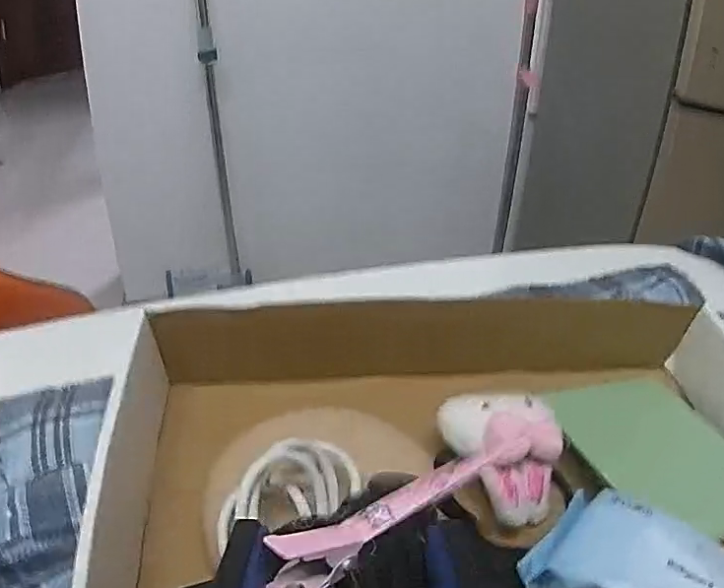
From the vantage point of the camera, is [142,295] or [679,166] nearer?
[679,166]

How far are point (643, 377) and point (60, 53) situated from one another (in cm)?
388.7

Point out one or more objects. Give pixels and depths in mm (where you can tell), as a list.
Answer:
- open cardboard box (114, 466): 166 mm
- pink hair clip (380, 515): 119 mm
- pink-and-white plush rabbit (493, 436)
- white cable (292, 486)

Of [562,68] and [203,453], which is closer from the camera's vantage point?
[203,453]

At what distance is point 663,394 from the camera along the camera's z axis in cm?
24.0

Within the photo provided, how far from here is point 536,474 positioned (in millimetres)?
193

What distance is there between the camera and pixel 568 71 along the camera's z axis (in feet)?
3.69

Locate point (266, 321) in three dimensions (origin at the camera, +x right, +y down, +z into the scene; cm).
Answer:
(-3.6, 1.0, 22.4)

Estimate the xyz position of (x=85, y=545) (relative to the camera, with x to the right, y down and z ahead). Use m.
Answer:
(-0.073, 0.064, 0.137)

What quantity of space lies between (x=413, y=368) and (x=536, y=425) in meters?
0.06

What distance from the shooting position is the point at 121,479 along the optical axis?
6.70 inches

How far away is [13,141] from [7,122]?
359mm

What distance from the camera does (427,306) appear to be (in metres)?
0.23

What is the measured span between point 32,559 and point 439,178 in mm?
1288

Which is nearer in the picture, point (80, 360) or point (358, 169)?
point (80, 360)

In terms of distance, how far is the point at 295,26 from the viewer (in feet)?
3.64

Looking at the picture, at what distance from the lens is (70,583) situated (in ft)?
0.52

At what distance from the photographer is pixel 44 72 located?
10.691ft
